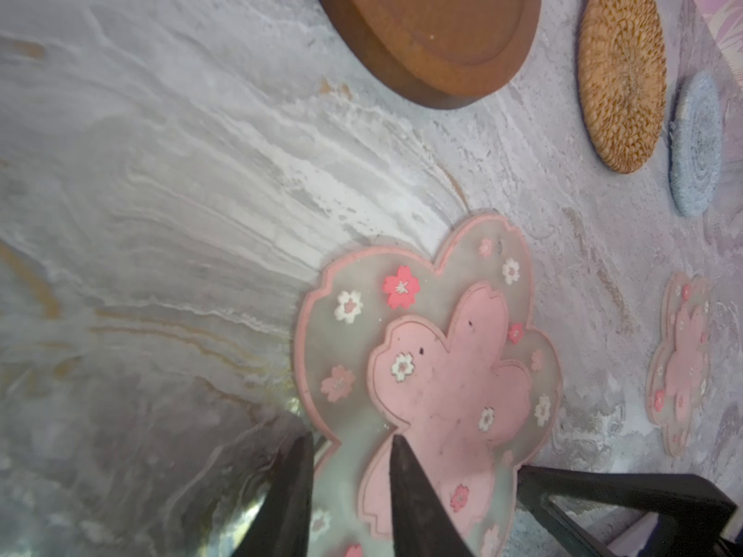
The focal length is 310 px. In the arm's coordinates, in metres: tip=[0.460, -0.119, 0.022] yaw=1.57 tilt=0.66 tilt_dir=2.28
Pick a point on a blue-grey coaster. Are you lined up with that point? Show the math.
Blue-grey coaster: pixel (695, 126)
Spot straight below the gripper: (335, 438)
Offset right in the picture ~ 0.314 m
Offset up in the picture ~ 0.148 m
Picture right, in the arm's axes = (cos(yaw), sin(yaw)) = (cos(1.57), sin(1.57)) = (0.001, 1.000)
Picture up, in the arm's axes = (-sin(yaw), cos(yaw)) = (-1.000, 0.001)
Move = offset right * picture right + offset up * picture up = 0.314 * (0.001, 1.000) + 0.148 * (-1.000, 0.001) = (-0.148, 0.314) m
Target = tip + move = (0.460, -0.119) + (-0.148, 0.314) = (0.312, 0.195) m
Length of the move = sqrt((-0.148)**2 + 0.314**2) = 0.347 m
Lined up (within 0.02 m)? 0.347 >= 0.02, so no
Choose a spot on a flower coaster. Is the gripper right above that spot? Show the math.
Flower coaster: pixel (679, 364)
Spot straight below the gripper: (335, 438)
Offset right in the picture ~ 0.335 m
Offset up in the picture ~ -0.035 m (measured in the arm's xy plane; from this camera angle, the point appears above the landing spot)
Picture right, in the arm's axes = (cos(yaw), sin(yaw)) = (cos(1.57), sin(1.57)) = (0.001, 1.000)
Picture up, in the arm's axes = (-sin(yaw), cos(yaw)) = (-1.000, 0.001)
Move = offset right * picture right + offset up * picture up = 0.335 * (0.001, 1.000) + (-0.035) * (-1.000, 0.001) = (0.035, 0.335) m
Target = tip + move = (0.460, -0.119) + (0.035, 0.335) = (0.495, 0.216) m
Length of the move = sqrt(0.035**2 + 0.335**2) = 0.337 m
Lined up (within 0.02 m)? 0.337 >= 0.02, so no
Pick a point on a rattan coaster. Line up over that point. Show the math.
Rattan coaster: pixel (621, 35)
Spot straight below the gripper: (335, 438)
Offset right in the picture ~ 0.182 m
Offset up in the picture ~ 0.173 m
Picture right, in the arm's axes = (cos(yaw), sin(yaw)) = (cos(1.57), sin(1.57)) = (0.001, 1.000)
Picture up, in the arm's axes = (-sin(yaw), cos(yaw)) = (-1.000, 0.001)
Move = offset right * picture right + offset up * picture up = 0.182 * (0.001, 1.000) + 0.173 * (-1.000, 0.001) = (-0.173, 0.182) m
Target = tip + move = (0.460, -0.119) + (-0.173, 0.182) = (0.287, 0.063) m
Length of the move = sqrt((-0.173)**2 + 0.182**2) = 0.251 m
Lined up before the move (within 0.02 m)? 0.251 >= 0.02, so no
